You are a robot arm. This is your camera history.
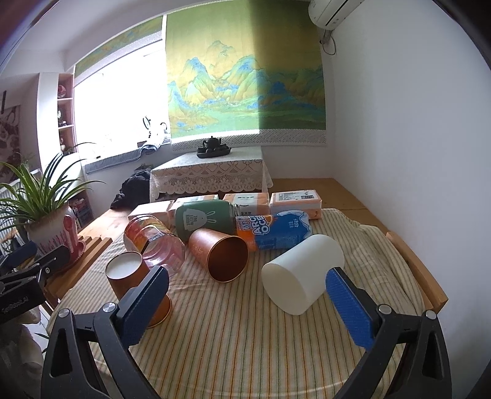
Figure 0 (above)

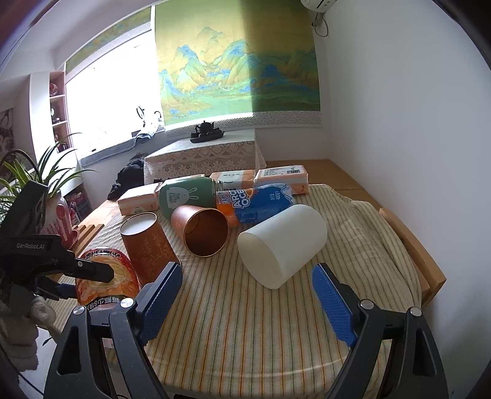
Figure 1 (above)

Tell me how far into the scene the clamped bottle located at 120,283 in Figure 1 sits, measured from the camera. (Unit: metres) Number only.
0.151
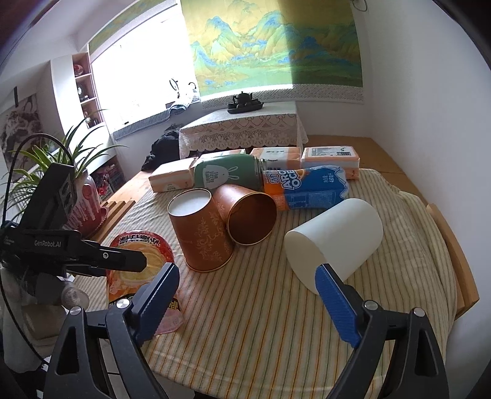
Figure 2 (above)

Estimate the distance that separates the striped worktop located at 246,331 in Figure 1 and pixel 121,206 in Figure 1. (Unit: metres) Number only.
0.413
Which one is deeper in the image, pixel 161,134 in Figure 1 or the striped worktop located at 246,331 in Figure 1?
pixel 161,134 in Figure 1
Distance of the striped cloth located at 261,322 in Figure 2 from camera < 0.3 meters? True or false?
true
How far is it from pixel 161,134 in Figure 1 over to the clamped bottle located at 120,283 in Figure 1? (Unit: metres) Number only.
1.832
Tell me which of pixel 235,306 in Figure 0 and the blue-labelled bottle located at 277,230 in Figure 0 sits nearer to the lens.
pixel 235,306 in Figure 0
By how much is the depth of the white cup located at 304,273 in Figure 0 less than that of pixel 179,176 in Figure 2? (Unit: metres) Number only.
0.210
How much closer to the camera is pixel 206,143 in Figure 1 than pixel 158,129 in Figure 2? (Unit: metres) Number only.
0.698
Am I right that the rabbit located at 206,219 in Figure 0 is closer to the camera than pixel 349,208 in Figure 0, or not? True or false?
true
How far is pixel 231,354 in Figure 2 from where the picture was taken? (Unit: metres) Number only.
0.145
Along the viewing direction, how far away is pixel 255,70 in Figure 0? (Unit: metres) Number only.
1.332
